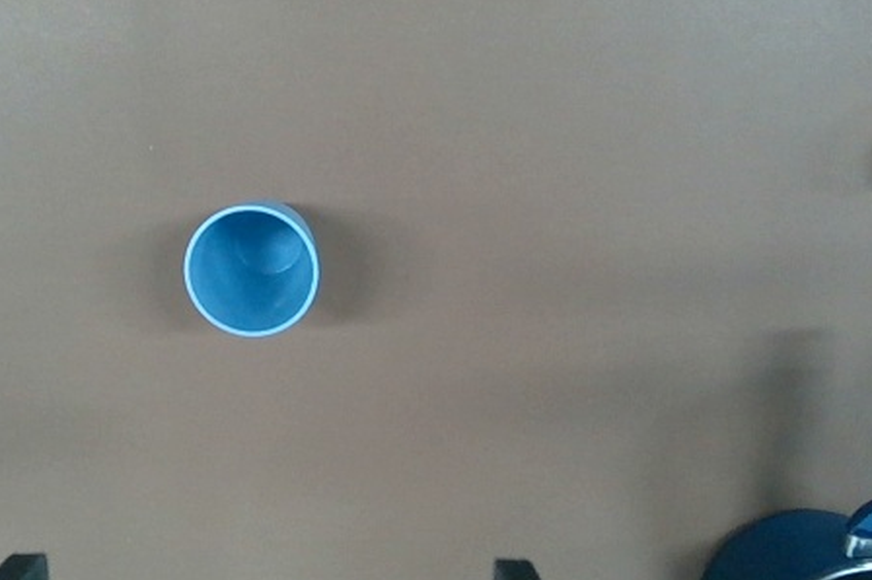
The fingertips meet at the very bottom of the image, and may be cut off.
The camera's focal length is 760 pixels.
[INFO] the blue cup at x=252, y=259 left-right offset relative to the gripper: Left by 0.04 m
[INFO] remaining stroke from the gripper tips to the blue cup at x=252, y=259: 0.39 m
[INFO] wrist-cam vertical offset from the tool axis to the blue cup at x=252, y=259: Up by 0.05 m
